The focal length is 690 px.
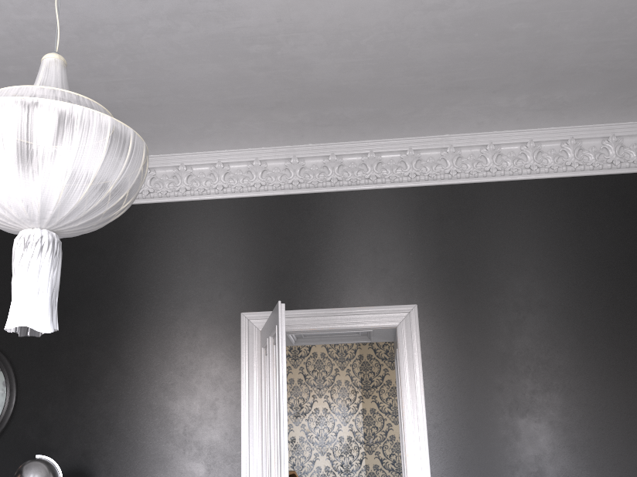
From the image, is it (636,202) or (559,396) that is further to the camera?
(636,202)

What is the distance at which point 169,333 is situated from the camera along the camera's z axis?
5.45 metres

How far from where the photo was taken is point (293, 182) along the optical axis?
18.7 feet

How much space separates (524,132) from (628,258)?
1.27 meters

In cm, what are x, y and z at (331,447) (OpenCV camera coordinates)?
(25, 409, 1334)

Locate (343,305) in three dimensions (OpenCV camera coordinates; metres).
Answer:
(0.20, 0.53, 5.42)

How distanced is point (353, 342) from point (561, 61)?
2784 millimetres

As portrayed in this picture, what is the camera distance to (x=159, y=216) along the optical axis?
576cm

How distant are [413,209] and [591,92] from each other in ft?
5.15

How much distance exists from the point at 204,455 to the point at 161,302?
49.5 inches

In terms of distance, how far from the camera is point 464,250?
18.0 ft

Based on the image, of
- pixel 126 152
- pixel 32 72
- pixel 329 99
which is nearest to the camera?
pixel 126 152

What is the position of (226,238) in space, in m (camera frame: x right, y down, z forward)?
(-0.76, 0.00, 5.66)

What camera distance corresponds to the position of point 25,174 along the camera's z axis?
231 centimetres

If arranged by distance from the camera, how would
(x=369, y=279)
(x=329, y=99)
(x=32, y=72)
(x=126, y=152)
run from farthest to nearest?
(x=369, y=279)
(x=329, y=99)
(x=32, y=72)
(x=126, y=152)

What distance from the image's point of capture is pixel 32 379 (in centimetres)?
542

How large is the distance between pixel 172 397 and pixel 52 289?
3.01 meters

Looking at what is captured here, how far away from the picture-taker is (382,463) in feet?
44.6

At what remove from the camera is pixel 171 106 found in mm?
5020

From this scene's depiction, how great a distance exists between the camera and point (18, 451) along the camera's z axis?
17.2 feet

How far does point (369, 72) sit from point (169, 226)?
2.16m

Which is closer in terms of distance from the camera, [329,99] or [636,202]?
[329,99]
